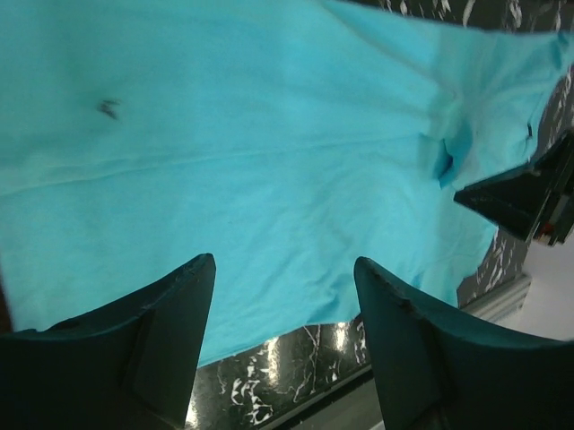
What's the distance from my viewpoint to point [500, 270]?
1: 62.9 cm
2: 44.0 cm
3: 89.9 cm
1
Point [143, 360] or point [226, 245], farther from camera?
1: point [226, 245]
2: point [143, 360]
1
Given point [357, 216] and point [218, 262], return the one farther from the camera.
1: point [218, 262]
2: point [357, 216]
2
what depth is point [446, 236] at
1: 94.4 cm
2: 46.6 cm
2
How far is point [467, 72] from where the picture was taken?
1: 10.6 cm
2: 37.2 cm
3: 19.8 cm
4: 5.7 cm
2
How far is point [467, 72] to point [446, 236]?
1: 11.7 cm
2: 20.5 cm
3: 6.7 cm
2
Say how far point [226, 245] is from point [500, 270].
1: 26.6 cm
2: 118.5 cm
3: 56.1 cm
3
